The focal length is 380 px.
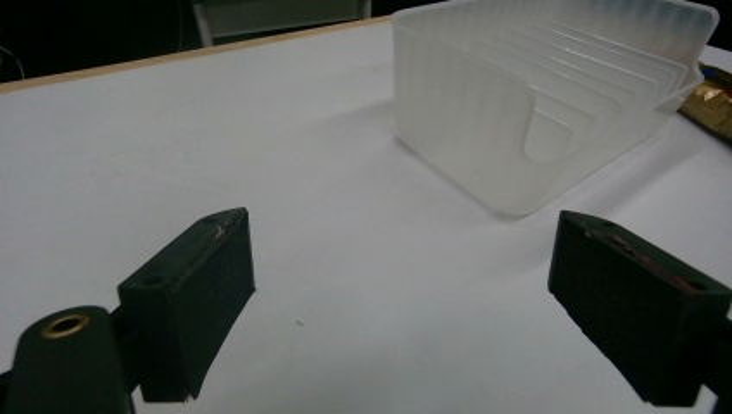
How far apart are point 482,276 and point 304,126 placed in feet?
0.635

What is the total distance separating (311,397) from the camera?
16.4 centimetres

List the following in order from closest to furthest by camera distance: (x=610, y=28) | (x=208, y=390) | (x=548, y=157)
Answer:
(x=208, y=390), (x=548, y=157), (x=610, y=28)

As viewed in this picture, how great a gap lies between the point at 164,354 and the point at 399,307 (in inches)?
5.76

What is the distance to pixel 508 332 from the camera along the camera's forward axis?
0.623ft

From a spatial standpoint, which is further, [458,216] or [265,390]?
[458,216]

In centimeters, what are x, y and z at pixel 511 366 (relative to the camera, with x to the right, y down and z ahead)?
(6.9, 7.6, 17.7)

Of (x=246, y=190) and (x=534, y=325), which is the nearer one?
(x=534, y=325)

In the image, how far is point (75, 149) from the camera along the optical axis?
0.286 m

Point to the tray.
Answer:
[534,111]

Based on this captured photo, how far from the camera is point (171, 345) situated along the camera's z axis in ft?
0.209

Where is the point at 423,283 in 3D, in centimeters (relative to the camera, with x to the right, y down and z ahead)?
(3.2, 4.3, 20.9)

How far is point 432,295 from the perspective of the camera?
0.204 m

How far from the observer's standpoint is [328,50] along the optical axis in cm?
44.3

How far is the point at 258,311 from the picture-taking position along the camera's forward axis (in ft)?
0.634

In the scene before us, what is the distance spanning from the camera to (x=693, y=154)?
31.3 centimetres

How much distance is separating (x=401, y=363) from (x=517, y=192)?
124mm

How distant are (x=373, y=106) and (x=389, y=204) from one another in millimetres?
134
